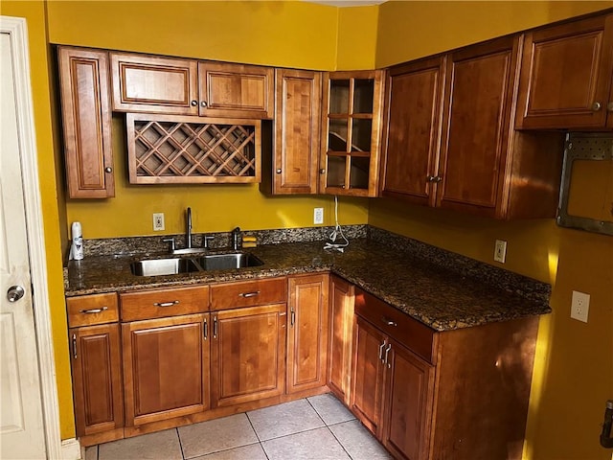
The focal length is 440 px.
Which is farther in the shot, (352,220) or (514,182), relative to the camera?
(352,220)

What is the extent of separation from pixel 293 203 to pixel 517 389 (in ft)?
6.00

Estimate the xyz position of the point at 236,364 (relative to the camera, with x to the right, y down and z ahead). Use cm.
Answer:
(-41, 78, 254)

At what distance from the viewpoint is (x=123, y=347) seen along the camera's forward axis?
7.48ft

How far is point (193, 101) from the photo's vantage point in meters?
2.50

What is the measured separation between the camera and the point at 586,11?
156 cm

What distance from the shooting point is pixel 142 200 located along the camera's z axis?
9.12ft

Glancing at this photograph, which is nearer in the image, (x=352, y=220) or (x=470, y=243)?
(x=470, y=243)

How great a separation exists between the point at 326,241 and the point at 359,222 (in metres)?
0.33

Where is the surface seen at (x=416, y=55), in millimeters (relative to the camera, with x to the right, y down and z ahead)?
(603, -961, 2418)

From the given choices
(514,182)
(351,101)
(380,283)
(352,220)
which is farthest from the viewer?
(352,220)

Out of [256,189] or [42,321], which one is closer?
[42,321]

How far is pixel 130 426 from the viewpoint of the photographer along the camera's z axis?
94.1 inches

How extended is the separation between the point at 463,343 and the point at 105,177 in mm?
2007

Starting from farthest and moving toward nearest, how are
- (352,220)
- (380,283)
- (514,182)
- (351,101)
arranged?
(352,220)
(351,101)
(380,283)
(514,182)

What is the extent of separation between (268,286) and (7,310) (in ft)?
4.18

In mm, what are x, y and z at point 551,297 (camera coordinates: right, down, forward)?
(1120, 309, 2012)

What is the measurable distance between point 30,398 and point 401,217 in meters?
2.37

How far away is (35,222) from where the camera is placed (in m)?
1.99

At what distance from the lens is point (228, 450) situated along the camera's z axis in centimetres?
235

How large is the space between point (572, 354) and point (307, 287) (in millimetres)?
1380

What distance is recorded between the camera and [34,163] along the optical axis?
6.43 feet

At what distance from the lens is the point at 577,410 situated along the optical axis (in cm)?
190
